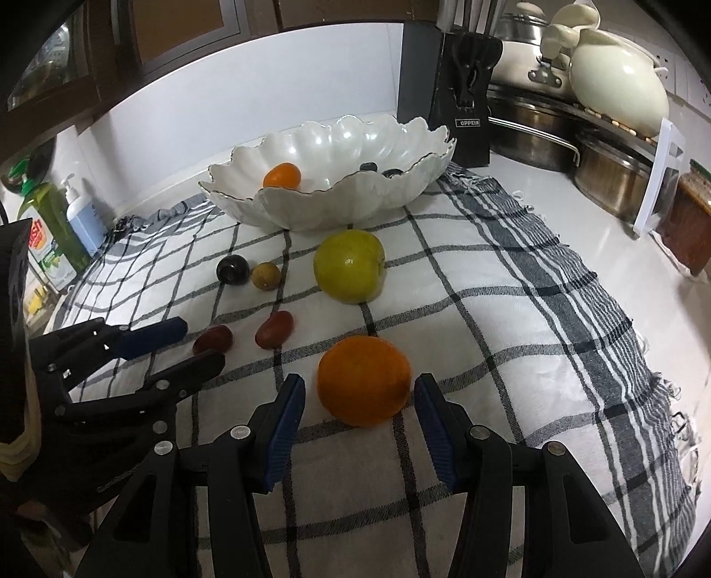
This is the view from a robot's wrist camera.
straight-line distance the white scalloped bowl at (337, 199) to the green apple at (349, 265) - 62mm
camera range to the green apple at (349, 265) - 160mm
the spot at (355, 225) distance from the knife block at (465, 89) - 239mm
the spot at (198, 440) to the spot at (346, 494) straight line - 94mm
